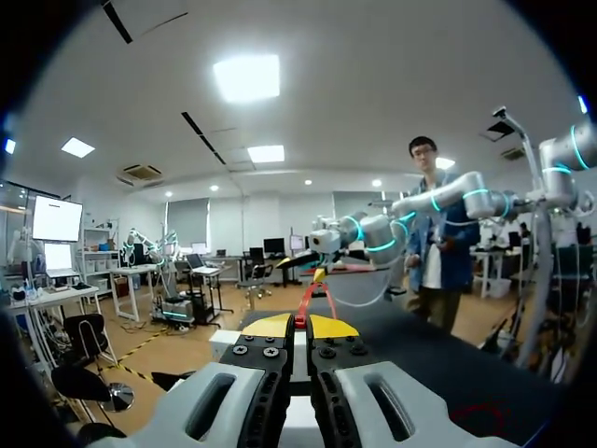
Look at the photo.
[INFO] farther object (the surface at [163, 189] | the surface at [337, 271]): the surface at [163, 189]
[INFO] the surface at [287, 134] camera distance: 269cm
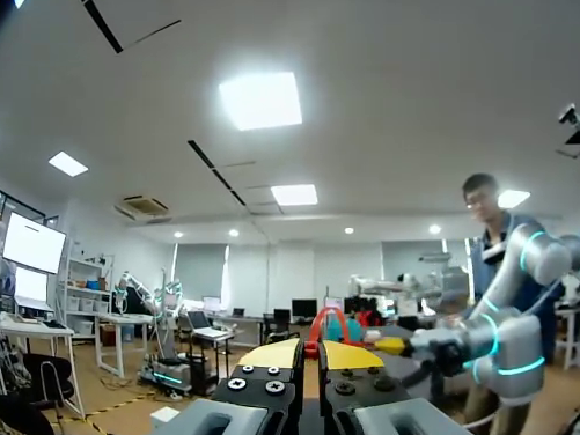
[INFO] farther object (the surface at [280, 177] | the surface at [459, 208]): the surface at [459, 208]
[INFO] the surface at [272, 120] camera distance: 201cm
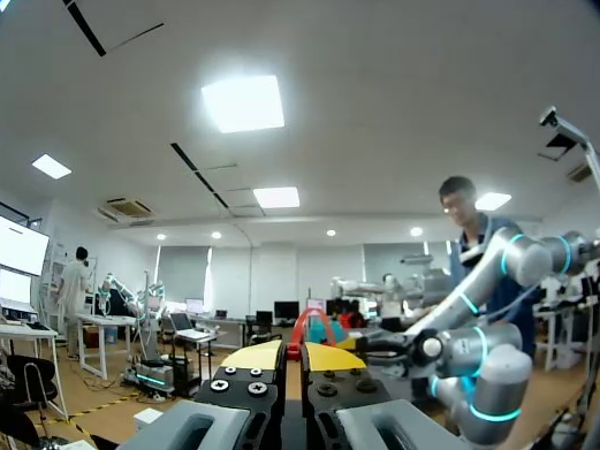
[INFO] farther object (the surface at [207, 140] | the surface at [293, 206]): the surface at [293, 206]
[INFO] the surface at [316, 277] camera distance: 492cm
